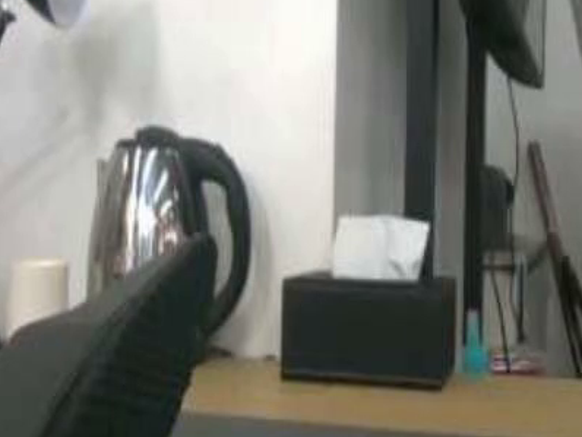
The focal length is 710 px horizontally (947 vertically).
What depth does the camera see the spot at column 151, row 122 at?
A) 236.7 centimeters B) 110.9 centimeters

B

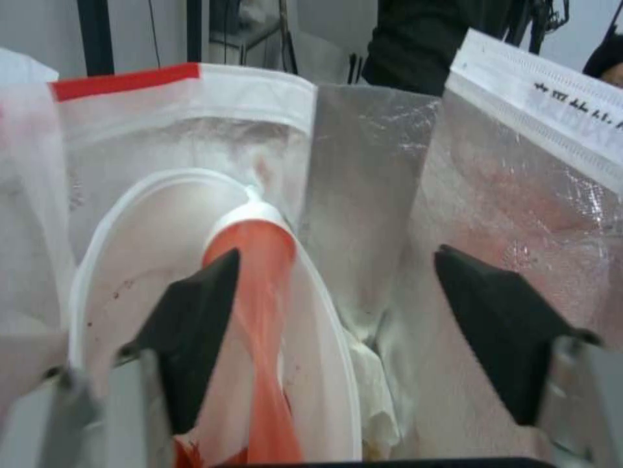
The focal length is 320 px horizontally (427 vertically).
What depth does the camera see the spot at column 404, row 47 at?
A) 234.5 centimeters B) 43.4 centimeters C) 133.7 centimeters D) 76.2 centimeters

D

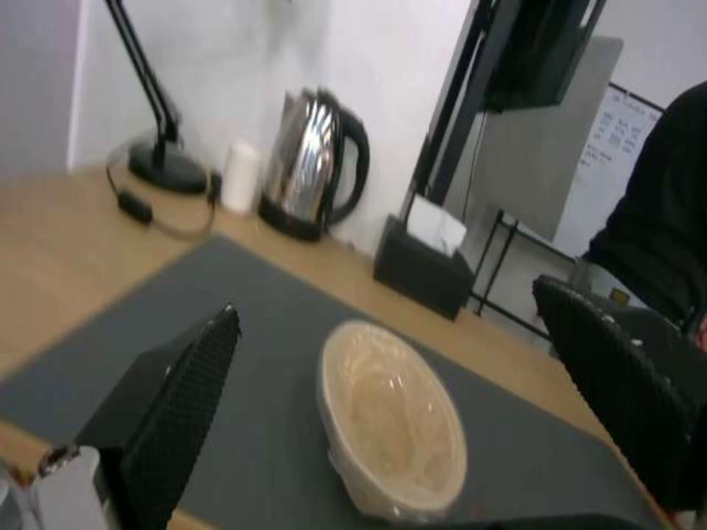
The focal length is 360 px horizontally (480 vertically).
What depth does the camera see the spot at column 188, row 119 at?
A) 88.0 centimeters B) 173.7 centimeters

A

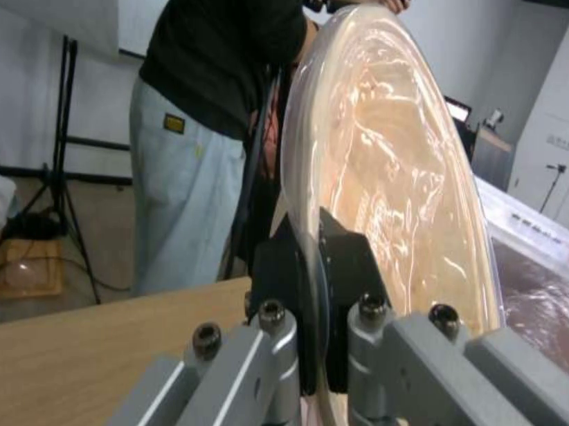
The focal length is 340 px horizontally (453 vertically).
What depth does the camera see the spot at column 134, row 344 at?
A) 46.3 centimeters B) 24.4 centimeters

A

